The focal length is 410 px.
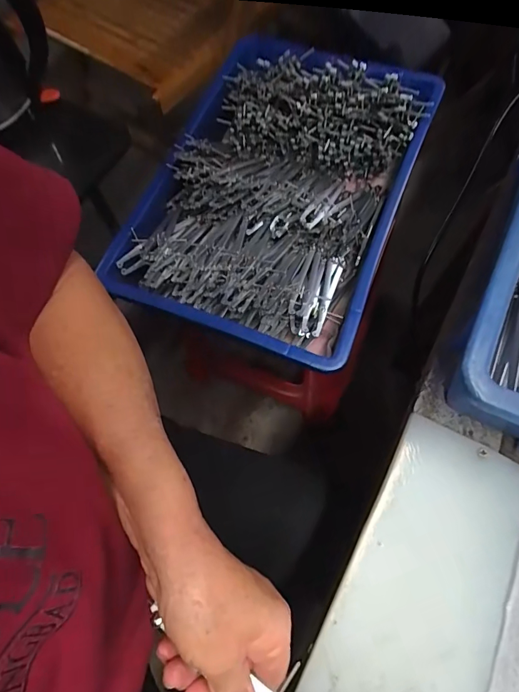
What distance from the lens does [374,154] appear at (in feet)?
1.71

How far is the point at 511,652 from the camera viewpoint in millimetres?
240

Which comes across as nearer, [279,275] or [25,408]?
[25,408]

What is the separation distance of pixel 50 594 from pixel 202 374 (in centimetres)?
91.2

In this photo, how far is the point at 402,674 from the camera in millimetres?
236

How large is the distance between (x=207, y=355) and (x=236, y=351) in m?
0.10

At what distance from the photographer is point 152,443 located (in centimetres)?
23.6

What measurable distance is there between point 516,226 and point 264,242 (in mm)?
281

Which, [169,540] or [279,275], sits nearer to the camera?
[169,540]

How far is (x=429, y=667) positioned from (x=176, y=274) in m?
0.39

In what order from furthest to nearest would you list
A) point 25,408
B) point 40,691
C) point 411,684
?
point 411,684 > point 40,691 > point 25,408

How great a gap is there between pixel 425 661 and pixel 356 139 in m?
0.52

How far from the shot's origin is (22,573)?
0.17m

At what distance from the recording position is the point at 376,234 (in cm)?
45.4

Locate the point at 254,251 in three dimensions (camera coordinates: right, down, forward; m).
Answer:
(-0.005, -0.107, 0.471)

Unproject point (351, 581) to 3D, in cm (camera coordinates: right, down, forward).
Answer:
(5.6, 14.5, 25.5)

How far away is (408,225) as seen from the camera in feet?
3.82

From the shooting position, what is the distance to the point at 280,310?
45.4 cm

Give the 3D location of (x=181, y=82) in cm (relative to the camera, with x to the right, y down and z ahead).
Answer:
(-15.7, -53.2, 83.5)

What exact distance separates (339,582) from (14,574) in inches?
7.22

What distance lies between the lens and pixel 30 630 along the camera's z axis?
7.25 inches

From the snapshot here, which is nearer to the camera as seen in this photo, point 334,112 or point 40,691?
point 40,691

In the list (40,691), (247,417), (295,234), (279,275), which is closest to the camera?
(40,691)
